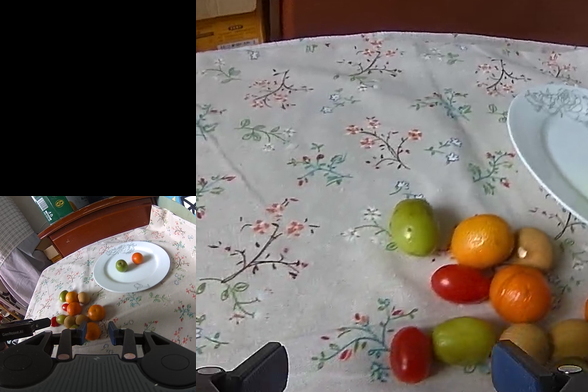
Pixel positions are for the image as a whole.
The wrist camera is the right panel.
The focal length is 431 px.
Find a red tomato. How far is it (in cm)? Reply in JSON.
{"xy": [411, 355], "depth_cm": 18.7}
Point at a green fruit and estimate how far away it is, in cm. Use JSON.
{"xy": [462, 339], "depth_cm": 19.2}
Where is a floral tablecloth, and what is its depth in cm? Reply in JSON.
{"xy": [253, 171], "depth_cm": 26.7}
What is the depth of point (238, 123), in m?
0.296
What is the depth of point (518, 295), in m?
0.201
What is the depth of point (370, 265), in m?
0.234
